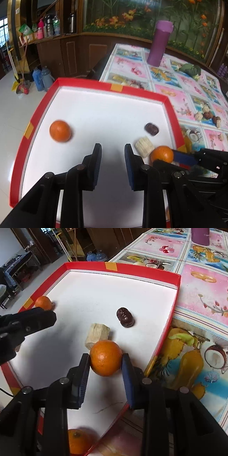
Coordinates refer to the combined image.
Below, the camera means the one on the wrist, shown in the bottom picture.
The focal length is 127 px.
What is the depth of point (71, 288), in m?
0.240
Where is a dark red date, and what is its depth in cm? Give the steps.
Pixel: (125, 317)
Opposite edges: (119, 308), (131, 326)
Span in pixels = √((131 − 119)² + (326 − 308)²) = 22 px
Actual span ≈ 2.6 cm
Distance from the camera = focal length × actual span ÷ span in pixels = 127 × 2.6 ÷ 22 = 15.0 cm
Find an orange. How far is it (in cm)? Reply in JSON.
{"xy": [106, 358], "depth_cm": 10.8}
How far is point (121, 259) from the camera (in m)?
0.259
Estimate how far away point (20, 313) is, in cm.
12.6
